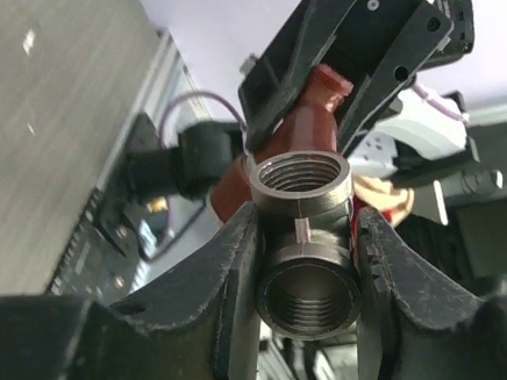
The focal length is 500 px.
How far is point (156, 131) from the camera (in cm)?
69.9
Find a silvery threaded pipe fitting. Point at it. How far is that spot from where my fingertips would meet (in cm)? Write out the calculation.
Where the fingertips would meet: pixel (304, 218), depth ≈ 14.9 cm
Silvery threaded pipe fitting: pixel (300, 180), depth ≈ 13.4 cm
Forward = object depth − fingertip depth = 13.4 − 14.9 = -1.5 cm
Right of the fingertips ≈ -0.1 cm
Down from the fingertips ≈ -1.2 cm
Total distance = √(forward² + right² + down²) = √((-1.5)² + (-0.1)² + (-1.2)²) = 1.9 cm
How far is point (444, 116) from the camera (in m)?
0.543
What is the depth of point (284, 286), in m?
0.117
